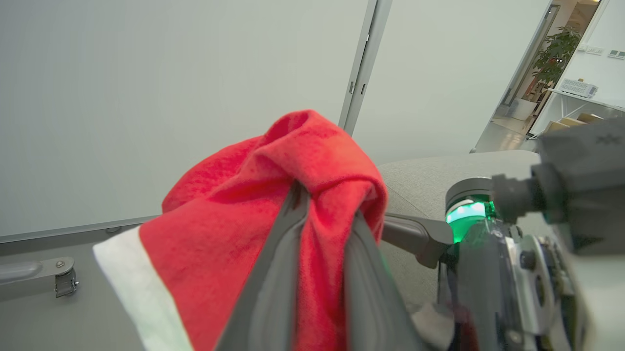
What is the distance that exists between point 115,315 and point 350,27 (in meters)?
0.90

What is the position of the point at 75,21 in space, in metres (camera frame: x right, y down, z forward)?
(-0.423, -0.257, 0.392)

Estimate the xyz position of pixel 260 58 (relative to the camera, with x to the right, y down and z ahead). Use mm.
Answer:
(-131, -266, 585)

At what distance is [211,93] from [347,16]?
41.3cm

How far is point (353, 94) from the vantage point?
78.7 centimetres

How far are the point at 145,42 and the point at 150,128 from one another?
0.18m

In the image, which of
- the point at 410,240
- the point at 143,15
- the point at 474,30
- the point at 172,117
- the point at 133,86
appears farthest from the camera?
the point at 474,30

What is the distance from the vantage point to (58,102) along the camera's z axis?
1.433 feet

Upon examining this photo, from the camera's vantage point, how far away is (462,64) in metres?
0.96

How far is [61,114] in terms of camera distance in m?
0.45

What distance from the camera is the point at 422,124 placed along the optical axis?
1.04 m

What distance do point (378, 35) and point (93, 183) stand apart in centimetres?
85.4

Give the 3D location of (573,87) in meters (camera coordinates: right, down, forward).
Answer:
(3.283, -1.000, 2.874)

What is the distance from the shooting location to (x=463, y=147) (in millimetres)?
1317

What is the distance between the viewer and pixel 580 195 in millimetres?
72

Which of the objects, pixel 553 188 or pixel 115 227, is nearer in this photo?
pixel 553 188

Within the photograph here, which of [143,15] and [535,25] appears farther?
[535,25]

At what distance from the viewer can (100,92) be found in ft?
1.52

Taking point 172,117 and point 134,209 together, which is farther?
point 134,209

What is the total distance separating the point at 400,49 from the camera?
779 mm

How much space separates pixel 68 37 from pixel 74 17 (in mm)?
38

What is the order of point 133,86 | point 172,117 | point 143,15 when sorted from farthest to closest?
point 172,117, point 133,86, point 143,15

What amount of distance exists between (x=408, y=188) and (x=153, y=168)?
62.2 cm
